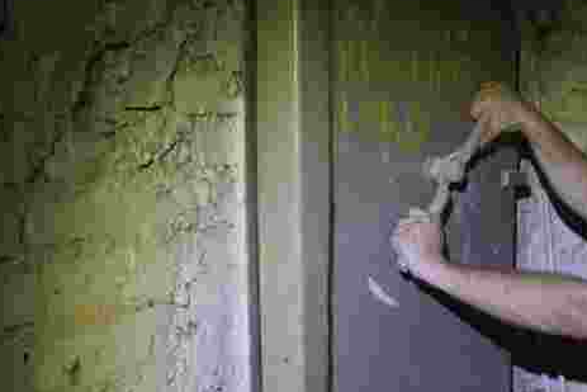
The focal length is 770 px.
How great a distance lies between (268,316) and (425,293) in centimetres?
42

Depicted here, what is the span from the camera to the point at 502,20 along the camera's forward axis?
190cm

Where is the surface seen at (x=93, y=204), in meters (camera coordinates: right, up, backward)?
(-0.26, -0.01, -1.09)

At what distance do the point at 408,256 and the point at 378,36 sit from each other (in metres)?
0.41

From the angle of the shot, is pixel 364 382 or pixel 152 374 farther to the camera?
pixel 364 382

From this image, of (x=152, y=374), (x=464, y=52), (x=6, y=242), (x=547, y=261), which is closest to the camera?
(x=6, y=242)

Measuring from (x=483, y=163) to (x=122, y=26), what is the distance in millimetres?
963

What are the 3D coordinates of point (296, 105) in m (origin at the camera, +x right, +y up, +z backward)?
(0.01, 0.14, -1.24)

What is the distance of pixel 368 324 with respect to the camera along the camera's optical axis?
4.65 ft

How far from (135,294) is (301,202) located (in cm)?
29

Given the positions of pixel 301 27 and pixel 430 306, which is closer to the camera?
pixel 301 27

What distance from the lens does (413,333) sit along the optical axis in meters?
1.54

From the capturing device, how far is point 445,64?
1.65m

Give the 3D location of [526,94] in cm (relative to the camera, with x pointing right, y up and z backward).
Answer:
(66, 29, -215)

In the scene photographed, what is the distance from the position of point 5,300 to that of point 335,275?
541 millimetres

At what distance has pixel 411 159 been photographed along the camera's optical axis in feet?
5.01

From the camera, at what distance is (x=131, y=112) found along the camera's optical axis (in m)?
1.15

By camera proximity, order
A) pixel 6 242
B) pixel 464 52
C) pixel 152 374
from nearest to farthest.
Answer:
pixel 6 242, pixel 152 374, pixel 464 52

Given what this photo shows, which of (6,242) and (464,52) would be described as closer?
(6,242)

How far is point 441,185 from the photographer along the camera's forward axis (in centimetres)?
160

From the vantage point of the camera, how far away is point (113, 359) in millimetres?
1127

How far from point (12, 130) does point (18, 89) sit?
1.9 inches

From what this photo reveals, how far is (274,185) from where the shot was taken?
1271mm
